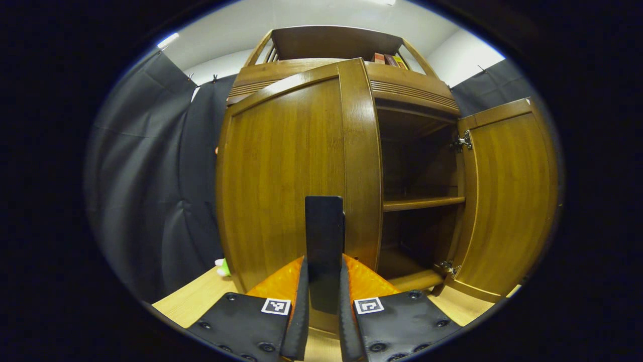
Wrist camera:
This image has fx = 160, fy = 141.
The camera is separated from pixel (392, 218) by 58 cm.
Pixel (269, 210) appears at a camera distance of 21 cm.
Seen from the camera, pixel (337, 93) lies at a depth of 17 cm.
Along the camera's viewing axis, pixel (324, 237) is 12 cm out.
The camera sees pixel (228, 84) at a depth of 77 cm.
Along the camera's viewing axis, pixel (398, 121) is 35 cm out.
